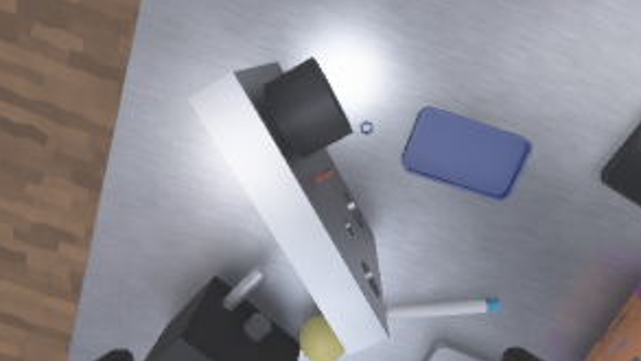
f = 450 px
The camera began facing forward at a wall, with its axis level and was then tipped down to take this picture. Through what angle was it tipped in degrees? 73°.
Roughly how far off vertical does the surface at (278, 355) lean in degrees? 0°.
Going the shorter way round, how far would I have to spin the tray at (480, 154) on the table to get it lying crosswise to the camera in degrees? 17°.
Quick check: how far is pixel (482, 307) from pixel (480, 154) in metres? 0.14m.
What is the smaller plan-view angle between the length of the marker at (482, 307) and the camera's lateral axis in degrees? 6°.
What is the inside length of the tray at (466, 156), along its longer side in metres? 0.09m.
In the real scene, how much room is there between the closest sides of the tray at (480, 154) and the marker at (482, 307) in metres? 0.09m.
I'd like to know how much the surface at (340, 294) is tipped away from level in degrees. 0°.
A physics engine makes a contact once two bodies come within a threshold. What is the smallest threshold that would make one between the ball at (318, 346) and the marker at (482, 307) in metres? 0.02m.
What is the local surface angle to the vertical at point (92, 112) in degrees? 90°.
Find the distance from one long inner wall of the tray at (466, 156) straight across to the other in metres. 0.05m.
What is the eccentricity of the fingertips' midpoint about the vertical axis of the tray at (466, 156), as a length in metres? 0.10m.
